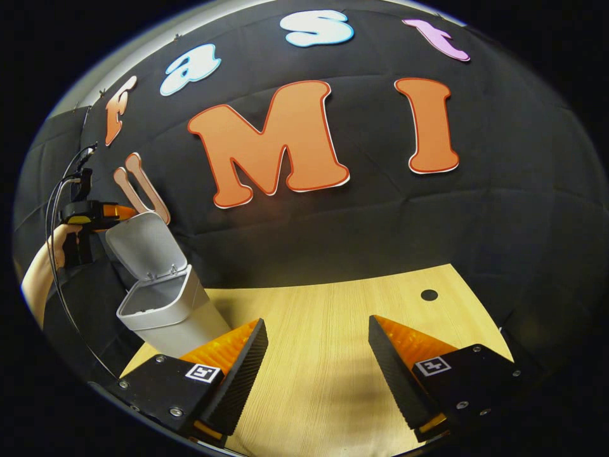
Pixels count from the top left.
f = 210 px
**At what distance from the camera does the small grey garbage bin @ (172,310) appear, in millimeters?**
305 millimeters

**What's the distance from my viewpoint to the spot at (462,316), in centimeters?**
40.2 centimeters

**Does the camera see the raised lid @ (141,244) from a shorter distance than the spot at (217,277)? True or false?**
true

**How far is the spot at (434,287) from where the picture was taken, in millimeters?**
542 millimeters

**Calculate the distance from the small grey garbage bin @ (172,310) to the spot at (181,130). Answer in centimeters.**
50.0 centimeters

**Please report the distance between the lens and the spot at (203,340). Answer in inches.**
14.1 inches

